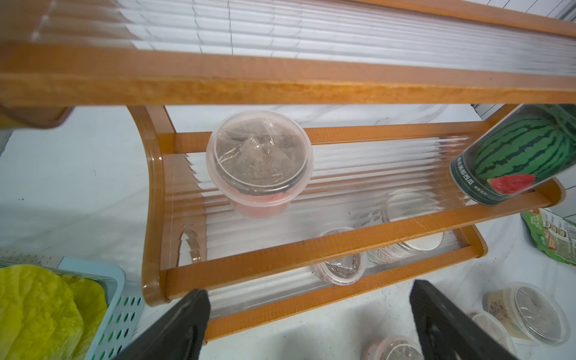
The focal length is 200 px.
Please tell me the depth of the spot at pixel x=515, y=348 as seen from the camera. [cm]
33.7 cm.
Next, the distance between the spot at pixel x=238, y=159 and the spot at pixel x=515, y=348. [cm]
53.2 cm.
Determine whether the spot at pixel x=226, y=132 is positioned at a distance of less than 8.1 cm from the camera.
No.
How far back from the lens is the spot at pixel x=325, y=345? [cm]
28.3 cm.
